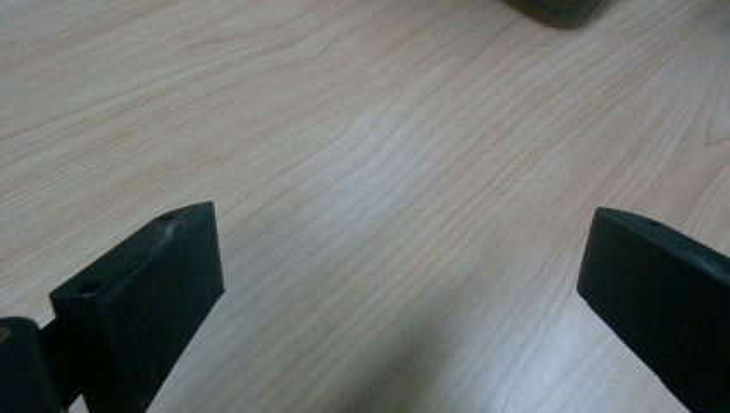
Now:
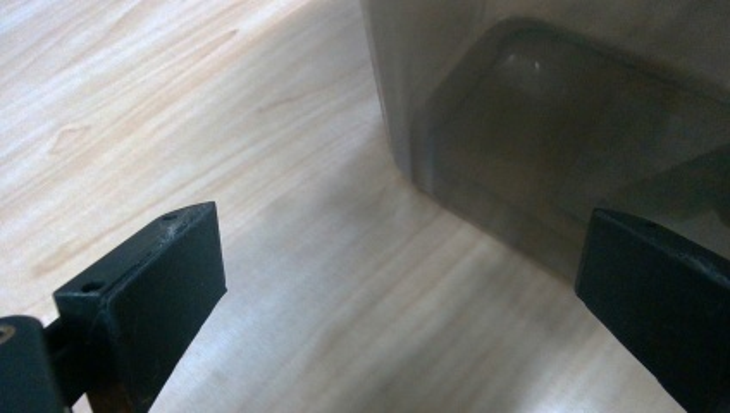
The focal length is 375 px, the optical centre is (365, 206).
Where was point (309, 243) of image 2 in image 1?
[221, 153]
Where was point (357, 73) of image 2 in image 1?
[284, 26]
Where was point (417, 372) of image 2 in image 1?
[306, 258]
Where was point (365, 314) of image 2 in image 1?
[266, 211]
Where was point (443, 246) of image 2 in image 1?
[342, 163]
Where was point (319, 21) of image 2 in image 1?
out of view
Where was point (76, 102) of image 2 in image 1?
out of view
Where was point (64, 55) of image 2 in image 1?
out of view
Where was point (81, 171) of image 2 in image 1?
out of view
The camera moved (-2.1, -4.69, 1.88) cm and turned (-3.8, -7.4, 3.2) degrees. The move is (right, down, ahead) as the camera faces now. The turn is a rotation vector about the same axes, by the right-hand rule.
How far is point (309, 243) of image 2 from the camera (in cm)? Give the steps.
Match in image 1: (221, 153)
Lens distortion: small
Without the rotation = (221, 153) rotated by (3.8, 7.4, -3.2) degrees = (270, 137)
Parallax in y = 137 − 243 = -106 px
Pixels from centre = 137 − 206 = -69 px
Depth = (focal length × move down − pixels from centre × move ahead) / parallax = (375 × (-4.69) − (-69) × 1.88) / (-106) = (-1758.75 − (-129.72)) / (-106) = -1629.03 / (-106) = 15.4 cm
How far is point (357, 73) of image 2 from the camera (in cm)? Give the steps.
Match in image 1: (284, 26)
Lens distortion: small
Without the rotation = (284, 26) rotated by (3.8, 7.4, -3.2) degrees = (321, 2)
Parallax in y = 2 − 73 = -71 px
Pixels from centre = 2 − 206 = -204 px
Depth = (focal length × move down − pixels from centre × move ahead) / parallax = (375 × (-4.69) − (-204) × 1.88) / (-71) = (-1758.75 − (-383.52)) / (-71) = -1375.23 / (-71) = 19.4 cm
